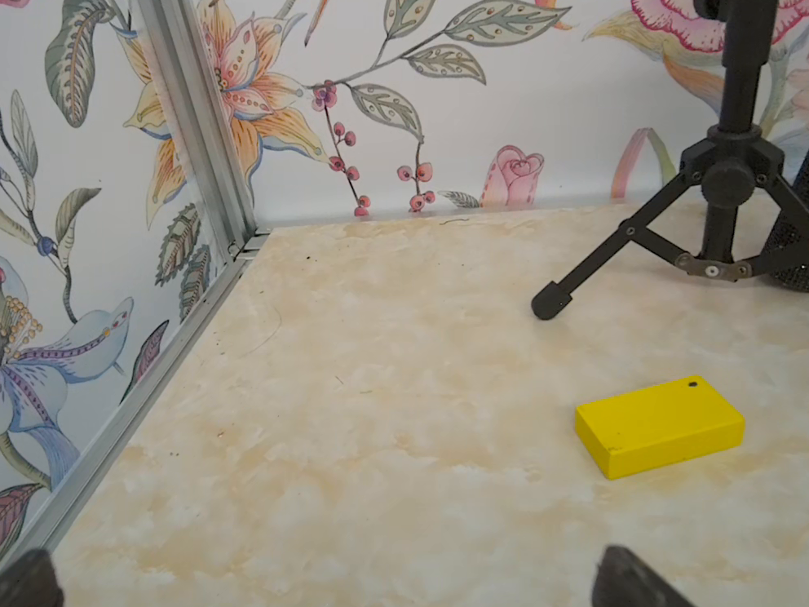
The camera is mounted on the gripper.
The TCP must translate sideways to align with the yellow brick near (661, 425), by one hundred forty-five millimetres to the right.
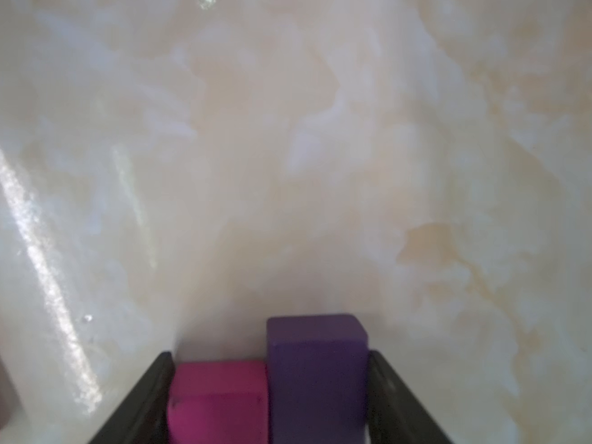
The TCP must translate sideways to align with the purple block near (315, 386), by thirteen millimetres to the right.
